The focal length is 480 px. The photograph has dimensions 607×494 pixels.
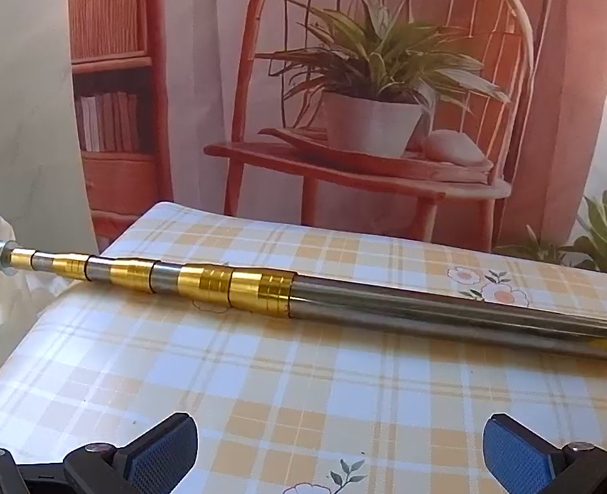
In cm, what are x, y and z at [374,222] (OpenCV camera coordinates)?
(10.8, -3.8, 74.1)

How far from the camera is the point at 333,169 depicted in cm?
72.3

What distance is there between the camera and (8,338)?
16.50 inches

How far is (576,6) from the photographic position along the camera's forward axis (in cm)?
51.1

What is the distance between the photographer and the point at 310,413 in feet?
0.796

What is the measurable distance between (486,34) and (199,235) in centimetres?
45.4

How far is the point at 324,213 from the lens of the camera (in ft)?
2.496

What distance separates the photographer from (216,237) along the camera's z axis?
417 millimetres

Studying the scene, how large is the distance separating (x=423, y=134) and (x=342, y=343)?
0.452 m

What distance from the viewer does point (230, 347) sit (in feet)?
0.945

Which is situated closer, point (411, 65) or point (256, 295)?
point (256, 295)

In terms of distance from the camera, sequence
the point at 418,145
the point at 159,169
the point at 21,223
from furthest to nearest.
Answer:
the point at 21,223, the point at 159,169, the point at 418,145

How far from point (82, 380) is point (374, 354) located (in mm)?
176

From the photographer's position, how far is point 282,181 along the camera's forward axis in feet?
2.478

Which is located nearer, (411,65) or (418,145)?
(411,65)

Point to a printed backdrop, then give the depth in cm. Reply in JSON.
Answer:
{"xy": [412, 61], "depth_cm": 61.5}

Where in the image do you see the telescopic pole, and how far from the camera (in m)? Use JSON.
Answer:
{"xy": [412, 300], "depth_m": 0.296}

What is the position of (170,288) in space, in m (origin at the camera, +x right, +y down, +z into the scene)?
(-0.091, 0.027, 0.323)

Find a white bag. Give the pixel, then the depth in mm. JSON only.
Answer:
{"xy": [15, 307], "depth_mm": 413}

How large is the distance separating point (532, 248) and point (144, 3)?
2.337 ft
